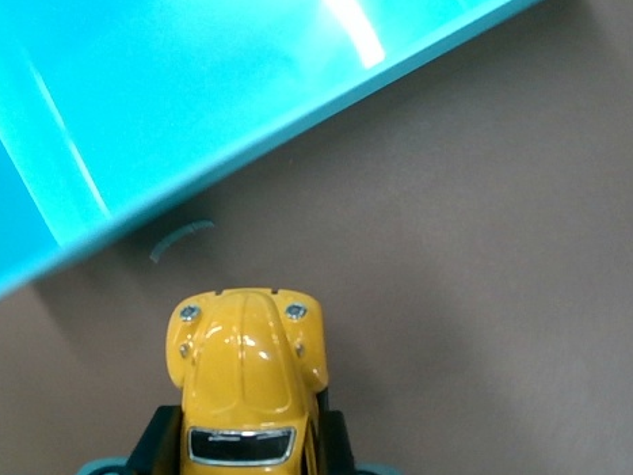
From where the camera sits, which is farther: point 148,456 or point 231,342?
point 231,342

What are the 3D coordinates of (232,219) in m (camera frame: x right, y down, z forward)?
(-0.048, -0.010, 0.296)

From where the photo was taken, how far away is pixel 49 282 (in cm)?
31.0

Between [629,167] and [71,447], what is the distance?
361mm

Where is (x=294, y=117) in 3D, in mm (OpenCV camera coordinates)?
(-9, -48, 214)

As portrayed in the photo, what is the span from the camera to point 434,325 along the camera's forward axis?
0.294 m

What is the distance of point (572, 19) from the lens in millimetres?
271

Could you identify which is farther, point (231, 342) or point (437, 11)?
point (437, 11)

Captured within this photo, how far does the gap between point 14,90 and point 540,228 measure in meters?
0.307

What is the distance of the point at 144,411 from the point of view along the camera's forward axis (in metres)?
0.314

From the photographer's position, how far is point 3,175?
0.285m

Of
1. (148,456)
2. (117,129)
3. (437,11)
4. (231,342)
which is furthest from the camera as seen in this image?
(117,129)

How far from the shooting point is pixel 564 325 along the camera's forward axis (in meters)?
0.288

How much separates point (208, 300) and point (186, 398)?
0.103ft

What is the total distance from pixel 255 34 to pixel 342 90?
0.104 metres

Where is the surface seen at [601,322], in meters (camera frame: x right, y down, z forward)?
(0.151, 0.045, 0.287)

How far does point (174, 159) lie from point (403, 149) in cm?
12.7

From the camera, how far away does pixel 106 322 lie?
1.014ft

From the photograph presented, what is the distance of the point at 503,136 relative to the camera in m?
0.280

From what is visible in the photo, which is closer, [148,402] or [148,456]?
[148,456]

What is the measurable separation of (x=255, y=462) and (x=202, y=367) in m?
0.030

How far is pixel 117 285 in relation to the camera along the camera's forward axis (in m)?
0.306

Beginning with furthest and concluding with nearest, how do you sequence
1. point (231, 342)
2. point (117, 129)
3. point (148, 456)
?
point (117, 129) > point (231, 342) > point (148, 456)
